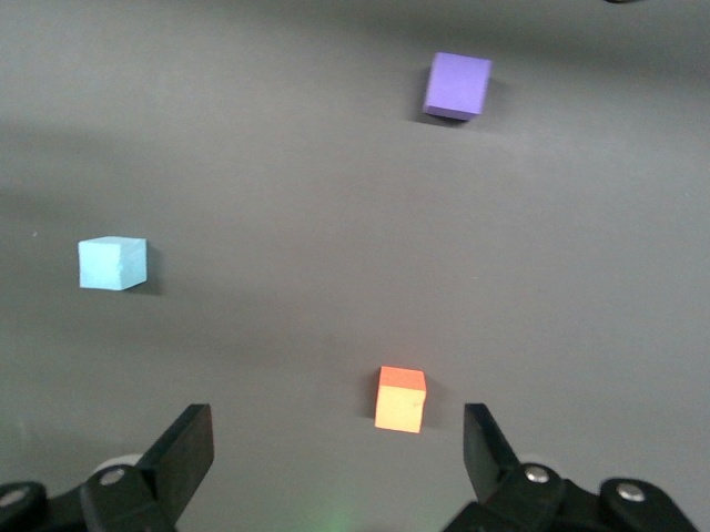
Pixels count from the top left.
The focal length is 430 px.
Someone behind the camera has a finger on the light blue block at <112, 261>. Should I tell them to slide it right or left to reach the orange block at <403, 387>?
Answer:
Right
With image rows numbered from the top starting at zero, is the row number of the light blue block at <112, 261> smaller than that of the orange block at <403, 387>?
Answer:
Yes
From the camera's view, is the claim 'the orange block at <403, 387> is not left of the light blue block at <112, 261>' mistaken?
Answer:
No
